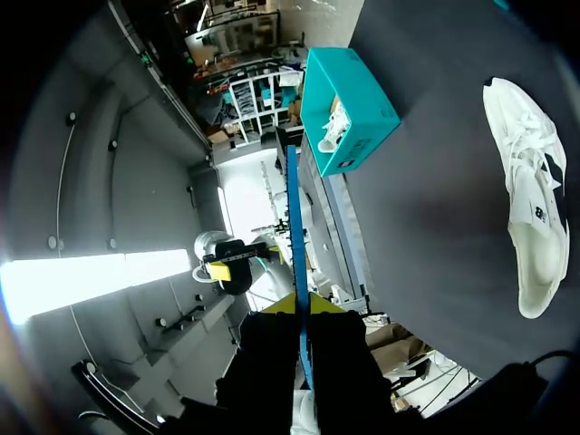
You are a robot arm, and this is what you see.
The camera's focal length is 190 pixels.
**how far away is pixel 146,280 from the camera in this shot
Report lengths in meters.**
1.30

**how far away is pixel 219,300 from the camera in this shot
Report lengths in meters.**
3.97

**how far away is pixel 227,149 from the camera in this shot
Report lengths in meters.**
4.72

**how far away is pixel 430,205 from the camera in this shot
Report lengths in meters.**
0.36

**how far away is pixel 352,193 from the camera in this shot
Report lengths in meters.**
0.82

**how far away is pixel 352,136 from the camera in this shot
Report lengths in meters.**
0.41

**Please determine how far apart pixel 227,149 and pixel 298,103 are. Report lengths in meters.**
2.59

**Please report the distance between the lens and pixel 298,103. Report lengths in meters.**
3.14

